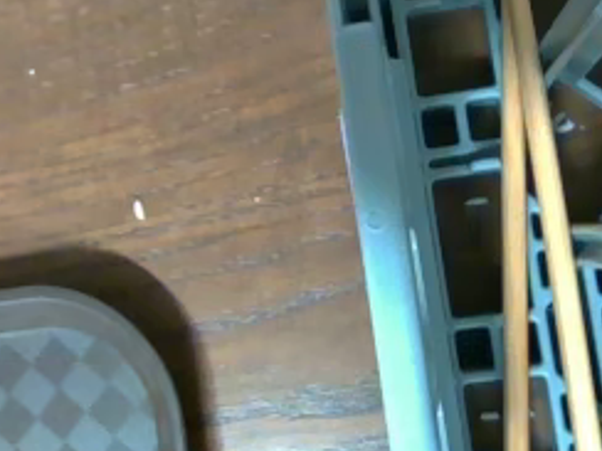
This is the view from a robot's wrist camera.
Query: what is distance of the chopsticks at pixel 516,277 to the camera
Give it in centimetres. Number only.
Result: 23.1
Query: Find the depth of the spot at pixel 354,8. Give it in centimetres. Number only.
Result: 16.8
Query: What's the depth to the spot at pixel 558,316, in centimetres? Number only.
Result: 22.4
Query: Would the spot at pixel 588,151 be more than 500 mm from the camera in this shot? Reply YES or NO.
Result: NO
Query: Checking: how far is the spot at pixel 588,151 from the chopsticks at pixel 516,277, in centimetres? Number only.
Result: 5.0
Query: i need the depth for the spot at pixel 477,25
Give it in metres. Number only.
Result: 0.248
